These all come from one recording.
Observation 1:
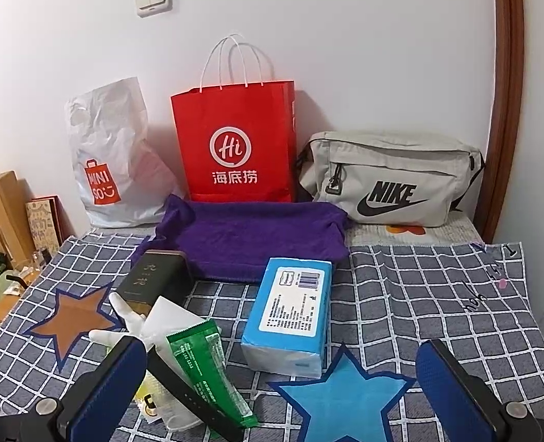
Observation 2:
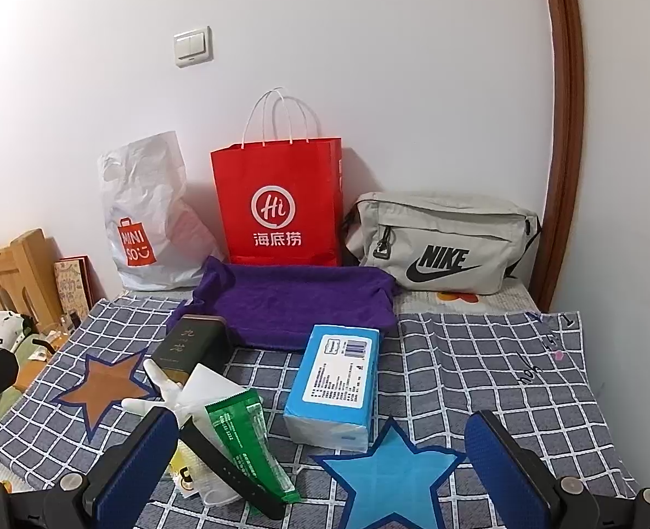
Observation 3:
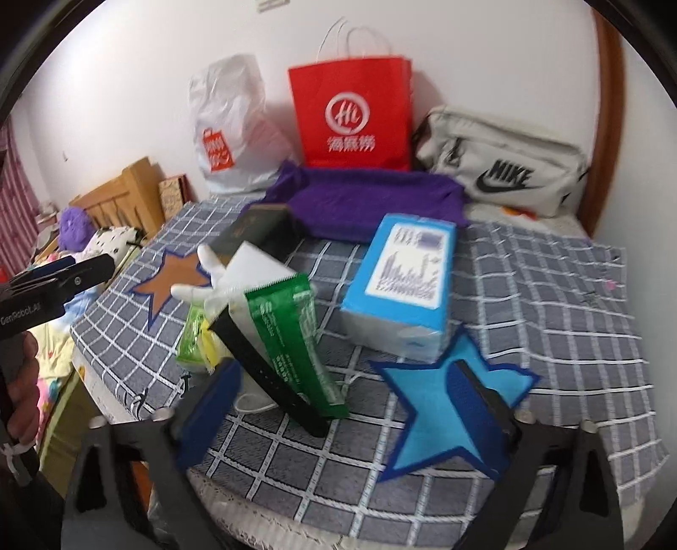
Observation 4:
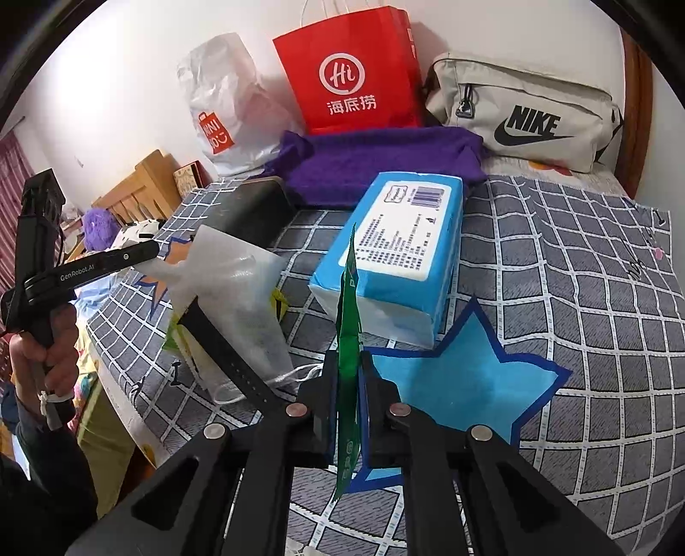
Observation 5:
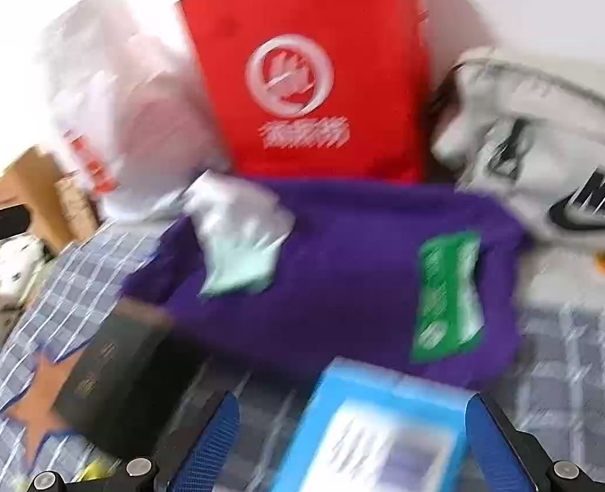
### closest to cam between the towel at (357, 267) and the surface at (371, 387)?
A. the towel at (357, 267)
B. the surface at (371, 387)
B.

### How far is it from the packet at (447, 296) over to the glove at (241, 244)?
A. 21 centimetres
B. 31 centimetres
A.

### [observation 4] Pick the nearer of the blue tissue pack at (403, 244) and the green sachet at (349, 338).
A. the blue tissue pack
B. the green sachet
B.

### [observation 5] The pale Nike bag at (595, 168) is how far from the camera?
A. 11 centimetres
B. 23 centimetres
B.

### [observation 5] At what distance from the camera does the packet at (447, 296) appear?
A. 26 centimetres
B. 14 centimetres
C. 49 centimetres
A.

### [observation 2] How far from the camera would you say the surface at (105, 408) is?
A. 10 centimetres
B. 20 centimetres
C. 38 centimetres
C.

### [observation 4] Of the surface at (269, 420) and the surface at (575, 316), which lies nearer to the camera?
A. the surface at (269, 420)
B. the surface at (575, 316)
A.

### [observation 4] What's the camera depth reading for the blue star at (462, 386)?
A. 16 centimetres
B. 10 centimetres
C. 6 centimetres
A.

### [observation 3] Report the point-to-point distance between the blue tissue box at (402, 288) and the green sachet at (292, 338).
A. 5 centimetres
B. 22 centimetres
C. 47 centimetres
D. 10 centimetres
D.

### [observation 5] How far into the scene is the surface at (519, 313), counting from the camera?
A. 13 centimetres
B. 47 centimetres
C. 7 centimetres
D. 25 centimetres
D.

